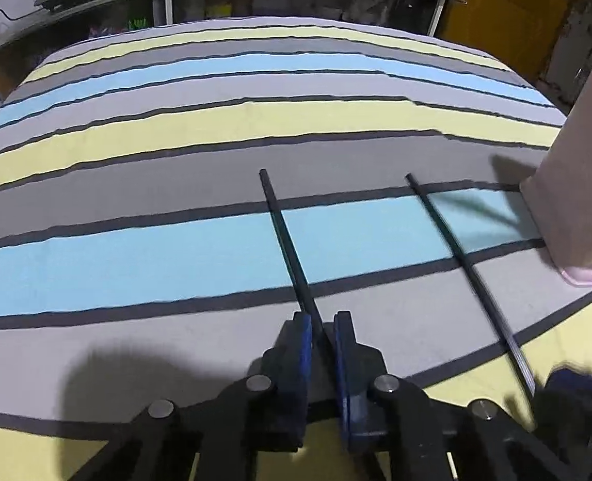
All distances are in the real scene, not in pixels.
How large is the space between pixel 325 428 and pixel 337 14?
5.035 feet

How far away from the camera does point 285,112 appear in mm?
215

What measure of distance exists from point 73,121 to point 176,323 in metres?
0.20

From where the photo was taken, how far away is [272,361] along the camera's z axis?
3.67 inches

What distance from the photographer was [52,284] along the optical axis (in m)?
0.12

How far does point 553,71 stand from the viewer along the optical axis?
2.15 m

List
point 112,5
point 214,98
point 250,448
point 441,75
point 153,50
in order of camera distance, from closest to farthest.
1. point 250,448
2. point 214,98
3. point 153,50
4. point 441,75
5. point 112,5

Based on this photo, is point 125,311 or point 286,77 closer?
point 125,311

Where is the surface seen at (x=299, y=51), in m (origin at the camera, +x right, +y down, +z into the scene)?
(0.000, -0.199, 0.291)

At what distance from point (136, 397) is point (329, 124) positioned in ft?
0.65

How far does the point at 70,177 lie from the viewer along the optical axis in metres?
0.17

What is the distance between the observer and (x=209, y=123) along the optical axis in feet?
0.67

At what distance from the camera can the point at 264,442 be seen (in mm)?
68

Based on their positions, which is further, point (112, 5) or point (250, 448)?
point (112, 5)

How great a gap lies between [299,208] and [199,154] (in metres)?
0.07

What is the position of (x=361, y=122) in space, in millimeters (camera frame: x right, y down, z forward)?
(47, -86, 216)

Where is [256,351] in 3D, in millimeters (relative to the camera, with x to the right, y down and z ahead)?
(-16, 44, 121)

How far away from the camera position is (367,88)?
0.25 metres

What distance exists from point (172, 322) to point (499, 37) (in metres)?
1.80

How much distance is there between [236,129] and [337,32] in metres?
0.26

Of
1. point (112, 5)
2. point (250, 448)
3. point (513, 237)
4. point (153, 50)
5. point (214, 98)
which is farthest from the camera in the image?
point (112, 5)

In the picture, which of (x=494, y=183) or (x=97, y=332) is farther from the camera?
(x=494, y=183)

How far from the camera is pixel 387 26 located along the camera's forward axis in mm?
1250
